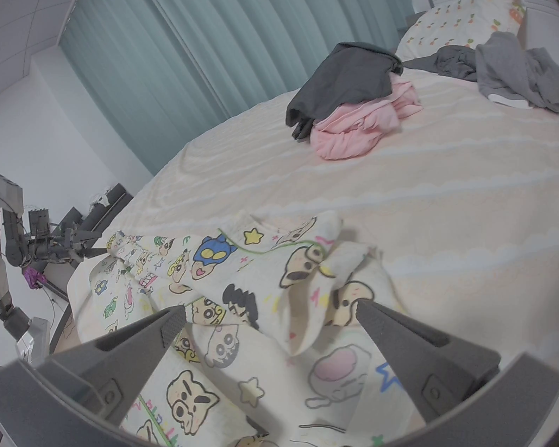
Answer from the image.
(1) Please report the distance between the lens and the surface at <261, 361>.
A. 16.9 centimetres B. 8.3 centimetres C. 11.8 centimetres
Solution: C. 11.8 centimetres
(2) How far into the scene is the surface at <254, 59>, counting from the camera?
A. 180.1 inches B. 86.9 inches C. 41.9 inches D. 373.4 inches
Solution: C. 41.9 inches
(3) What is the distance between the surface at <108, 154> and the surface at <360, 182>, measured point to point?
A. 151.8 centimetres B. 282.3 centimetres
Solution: B. 282.3 centimetres
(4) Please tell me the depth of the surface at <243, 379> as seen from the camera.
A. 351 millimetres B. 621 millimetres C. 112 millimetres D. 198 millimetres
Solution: C. 112 millimetres
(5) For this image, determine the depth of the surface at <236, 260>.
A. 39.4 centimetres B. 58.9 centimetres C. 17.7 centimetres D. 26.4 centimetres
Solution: C. 17.7 centimetres
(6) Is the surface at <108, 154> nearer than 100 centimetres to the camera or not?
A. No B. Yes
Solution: A. No
